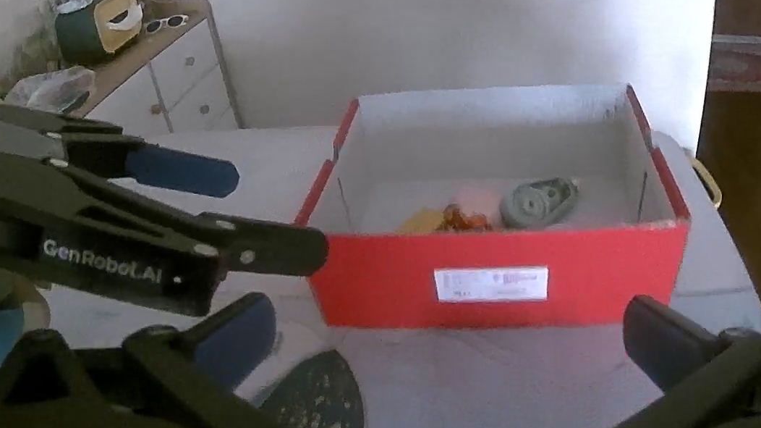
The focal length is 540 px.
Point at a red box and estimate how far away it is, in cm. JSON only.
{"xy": [409, 151], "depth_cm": 56.2}
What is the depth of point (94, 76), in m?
0.872
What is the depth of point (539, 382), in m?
0.367
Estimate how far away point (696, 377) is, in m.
0.073
